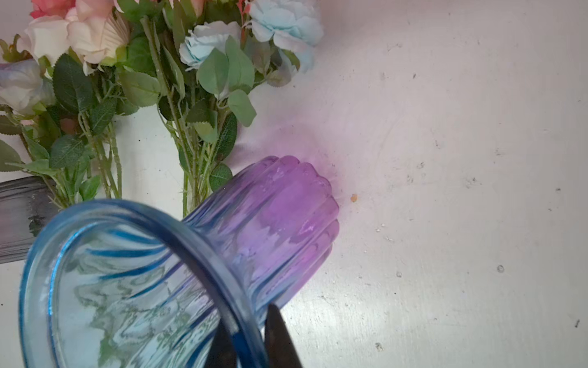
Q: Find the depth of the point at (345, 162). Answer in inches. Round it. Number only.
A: 11
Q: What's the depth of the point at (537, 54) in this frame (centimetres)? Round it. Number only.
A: 25
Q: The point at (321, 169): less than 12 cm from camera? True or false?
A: False.
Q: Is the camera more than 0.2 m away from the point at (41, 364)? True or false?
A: False.
